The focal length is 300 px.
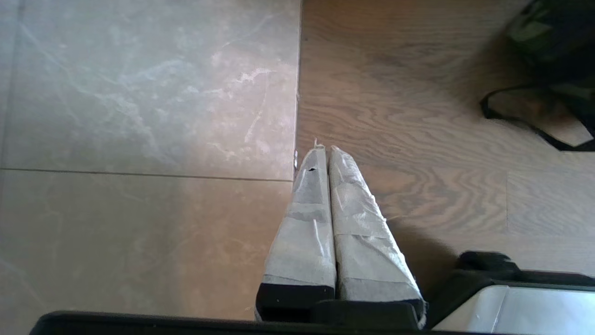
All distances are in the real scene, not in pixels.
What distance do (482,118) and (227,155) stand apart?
1.727 feet

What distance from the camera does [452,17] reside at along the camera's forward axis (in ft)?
2.102

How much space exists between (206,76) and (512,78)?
0.634 meters

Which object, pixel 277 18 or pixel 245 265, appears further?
pixel 277 18

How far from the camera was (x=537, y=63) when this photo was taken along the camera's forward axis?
1.915ft

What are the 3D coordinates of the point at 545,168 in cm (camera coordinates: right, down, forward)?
(50.0, -0.9, 61.7)

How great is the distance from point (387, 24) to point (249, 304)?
2.072ft

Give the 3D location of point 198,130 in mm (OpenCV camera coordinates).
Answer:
(-204, -85, 612)

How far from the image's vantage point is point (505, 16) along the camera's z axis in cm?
64.1

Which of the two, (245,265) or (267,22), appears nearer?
(245,265)

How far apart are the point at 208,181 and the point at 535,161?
662 millimetres

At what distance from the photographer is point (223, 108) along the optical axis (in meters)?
0.618

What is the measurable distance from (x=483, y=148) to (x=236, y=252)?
1.769ft

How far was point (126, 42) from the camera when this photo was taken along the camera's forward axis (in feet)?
2.066

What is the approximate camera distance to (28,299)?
59.5 centimetres

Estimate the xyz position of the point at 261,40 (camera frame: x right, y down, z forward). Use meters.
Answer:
(-0.081, -0.277, 0.635)

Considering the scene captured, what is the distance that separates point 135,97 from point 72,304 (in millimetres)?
426

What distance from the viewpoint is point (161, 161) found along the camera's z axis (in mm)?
606

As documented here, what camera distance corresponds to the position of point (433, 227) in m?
0.605

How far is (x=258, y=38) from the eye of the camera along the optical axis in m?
0.636
